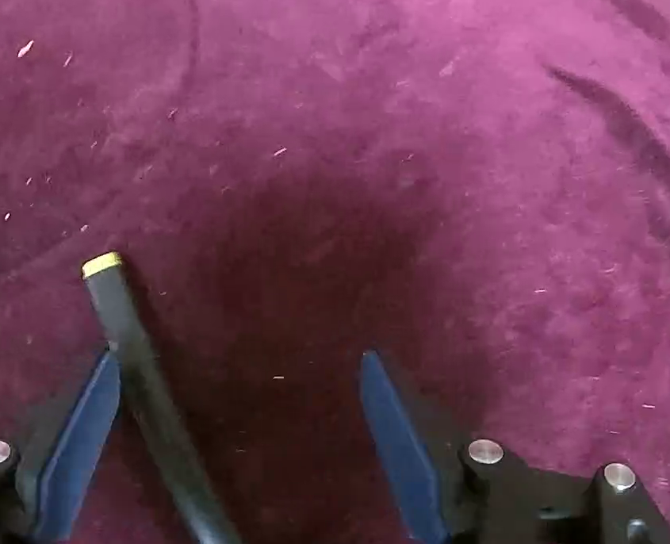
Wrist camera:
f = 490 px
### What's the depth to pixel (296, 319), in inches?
Maybe 6.3in.

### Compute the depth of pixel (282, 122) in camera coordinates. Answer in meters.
I'd say 0.179m.

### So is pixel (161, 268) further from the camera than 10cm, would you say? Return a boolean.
true

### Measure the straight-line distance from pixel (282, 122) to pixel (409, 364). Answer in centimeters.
Around 10.0cm, point to point.

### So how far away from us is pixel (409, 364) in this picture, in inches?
I'd estimate 6.3in.

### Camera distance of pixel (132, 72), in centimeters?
It's 17.5cm away.

